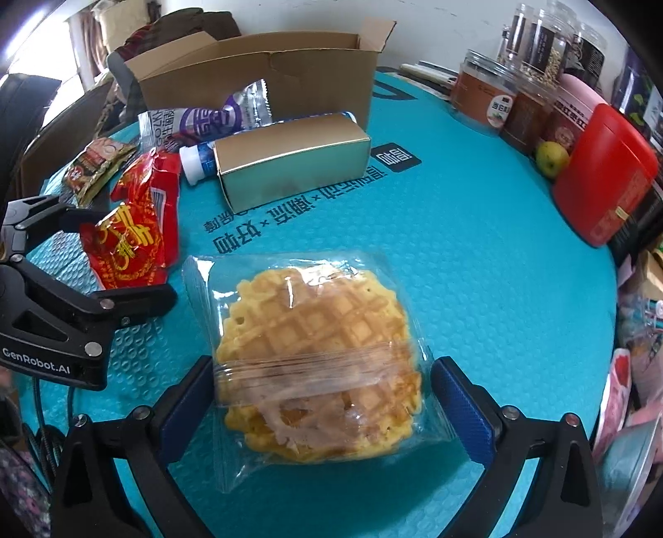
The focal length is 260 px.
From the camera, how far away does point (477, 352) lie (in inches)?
4.59

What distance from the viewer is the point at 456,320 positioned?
0.413ft

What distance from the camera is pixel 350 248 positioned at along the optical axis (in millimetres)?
146

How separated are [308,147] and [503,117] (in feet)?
0.961

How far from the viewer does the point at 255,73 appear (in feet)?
0.507

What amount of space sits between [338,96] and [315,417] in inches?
9.28

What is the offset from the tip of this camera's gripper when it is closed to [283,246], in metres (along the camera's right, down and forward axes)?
(-0.026, -0.057, 0.016)

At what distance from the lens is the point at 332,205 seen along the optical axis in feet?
0.536

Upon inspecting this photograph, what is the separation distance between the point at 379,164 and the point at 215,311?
16.7 cm

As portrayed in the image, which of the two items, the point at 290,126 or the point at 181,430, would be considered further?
the point at 290,126

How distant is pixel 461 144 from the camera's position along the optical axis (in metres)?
0.227

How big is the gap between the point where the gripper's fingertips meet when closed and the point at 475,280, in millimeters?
98

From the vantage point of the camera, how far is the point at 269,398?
8.1 cm

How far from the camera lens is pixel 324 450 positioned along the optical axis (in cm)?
7.5

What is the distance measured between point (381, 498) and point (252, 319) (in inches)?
3.84

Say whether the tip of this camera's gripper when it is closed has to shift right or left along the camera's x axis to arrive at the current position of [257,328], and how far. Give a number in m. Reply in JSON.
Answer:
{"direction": "left", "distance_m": 0.027}

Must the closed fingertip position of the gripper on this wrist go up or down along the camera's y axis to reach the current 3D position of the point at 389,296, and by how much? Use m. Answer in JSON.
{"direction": "up", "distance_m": 0.031}

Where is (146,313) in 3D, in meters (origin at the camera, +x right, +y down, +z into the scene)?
(-0.085, 0.015, 0.098)

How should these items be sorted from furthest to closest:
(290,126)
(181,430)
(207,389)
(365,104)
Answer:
(365,104) > (290,126) > (207,389) > (181,430)

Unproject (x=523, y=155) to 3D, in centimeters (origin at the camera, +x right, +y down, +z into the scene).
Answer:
(27.6, -17.8, 24.6)

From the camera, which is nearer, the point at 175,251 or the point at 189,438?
the point at 189,438

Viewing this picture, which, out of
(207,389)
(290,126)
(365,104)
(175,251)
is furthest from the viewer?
(365,104)

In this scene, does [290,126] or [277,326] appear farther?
[290,126]

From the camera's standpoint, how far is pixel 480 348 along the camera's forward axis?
4.63 inches

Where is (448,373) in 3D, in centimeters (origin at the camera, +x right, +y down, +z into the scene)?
(4.8, 3.6, 8.8)

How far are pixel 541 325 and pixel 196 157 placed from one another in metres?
0.266

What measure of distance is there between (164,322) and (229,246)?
0.060 metres
